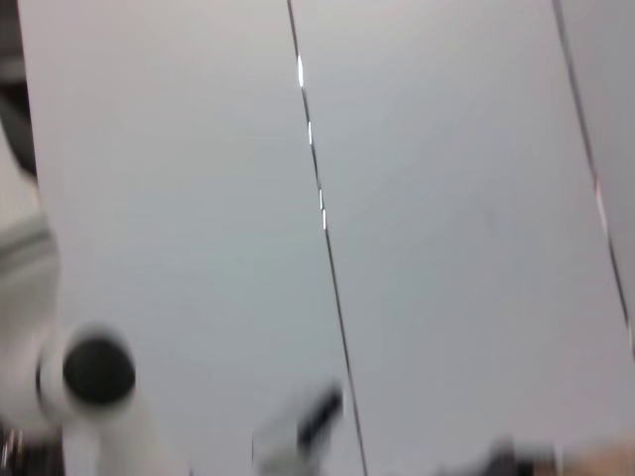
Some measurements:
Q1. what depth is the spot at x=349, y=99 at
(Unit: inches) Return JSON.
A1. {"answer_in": 34.4}

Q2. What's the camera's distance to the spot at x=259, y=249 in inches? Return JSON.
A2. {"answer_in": 32.8}

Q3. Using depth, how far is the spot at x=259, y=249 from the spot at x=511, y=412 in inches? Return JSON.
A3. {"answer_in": 16.0}

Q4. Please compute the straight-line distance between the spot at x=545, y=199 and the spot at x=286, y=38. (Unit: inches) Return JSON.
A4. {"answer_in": 17.3}

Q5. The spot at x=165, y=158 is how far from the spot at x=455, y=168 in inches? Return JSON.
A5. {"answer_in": 16.2}

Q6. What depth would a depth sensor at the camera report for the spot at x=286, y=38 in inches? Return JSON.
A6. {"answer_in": 34.6}

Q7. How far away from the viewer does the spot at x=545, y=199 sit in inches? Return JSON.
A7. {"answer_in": 34.0}

